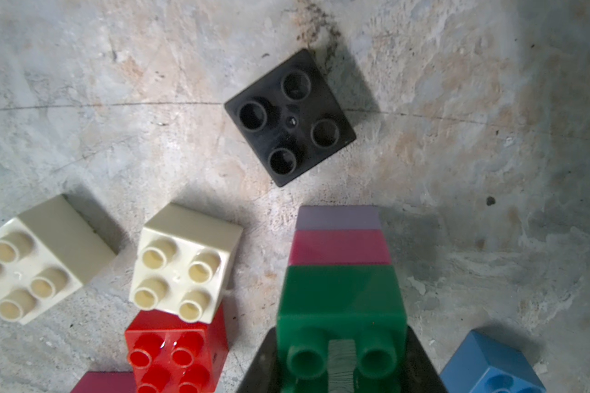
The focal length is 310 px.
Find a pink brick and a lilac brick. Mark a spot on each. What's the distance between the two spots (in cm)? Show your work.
Pink brick: at (339, 247), depth ≈ 9.9 cm
Lilac brick: at (337, 218), depth ≈ 11.7 cm
Offset across the image ≈ 0.6 cm
Depth offset = 11.7 - 9.9 = 1.8 cm
Total distance = √(offset across the image² + depth offset²) = √(0.6² + 1.8²) = 1.9 cm
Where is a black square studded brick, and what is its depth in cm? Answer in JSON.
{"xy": [289, 117], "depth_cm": 9.8}
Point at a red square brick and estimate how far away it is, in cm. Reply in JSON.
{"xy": [172, 353], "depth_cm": 11.8}
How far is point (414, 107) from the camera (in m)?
0.117
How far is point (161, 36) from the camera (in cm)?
10.6
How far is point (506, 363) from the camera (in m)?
0.137
